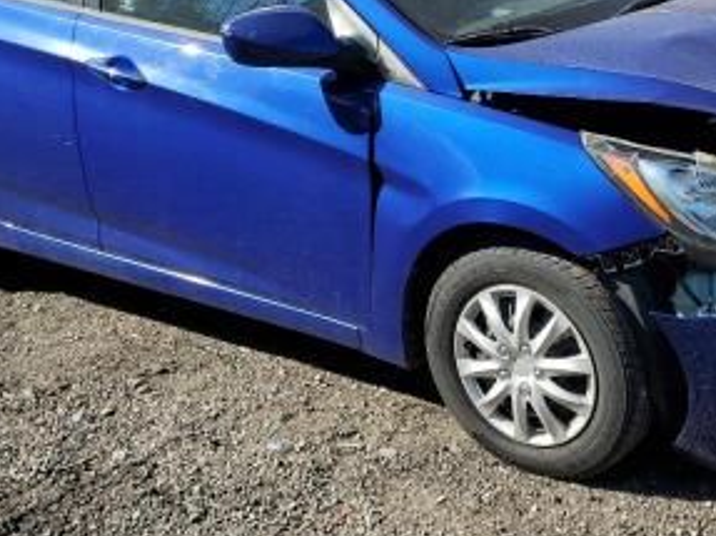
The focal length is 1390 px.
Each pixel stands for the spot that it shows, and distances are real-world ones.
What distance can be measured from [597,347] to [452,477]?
62 cm

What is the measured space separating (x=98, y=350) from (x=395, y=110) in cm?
161

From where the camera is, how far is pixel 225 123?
399 cm

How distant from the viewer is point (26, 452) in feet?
13.4

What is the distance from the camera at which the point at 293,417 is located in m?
4.17

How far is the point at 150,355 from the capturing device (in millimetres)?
4669

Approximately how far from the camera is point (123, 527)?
3656 mm

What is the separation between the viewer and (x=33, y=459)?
405 cm

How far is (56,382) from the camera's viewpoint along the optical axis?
453cm

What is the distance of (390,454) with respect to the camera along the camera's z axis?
3908 mm

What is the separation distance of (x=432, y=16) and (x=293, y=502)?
1361mm

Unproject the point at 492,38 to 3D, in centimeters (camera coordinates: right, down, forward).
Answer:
(37, -62, 374)

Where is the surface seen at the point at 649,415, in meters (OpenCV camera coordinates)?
(0.72, 0.36, 3.40)

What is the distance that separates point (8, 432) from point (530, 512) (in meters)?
1.61

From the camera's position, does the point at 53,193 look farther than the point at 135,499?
Yes

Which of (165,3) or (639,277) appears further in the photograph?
(165,3)

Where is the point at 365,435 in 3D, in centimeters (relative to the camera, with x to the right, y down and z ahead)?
(2, 48, 403)

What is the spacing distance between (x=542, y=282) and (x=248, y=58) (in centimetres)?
102

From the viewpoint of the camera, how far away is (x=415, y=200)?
11.9 feet

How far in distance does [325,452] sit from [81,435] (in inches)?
29.5
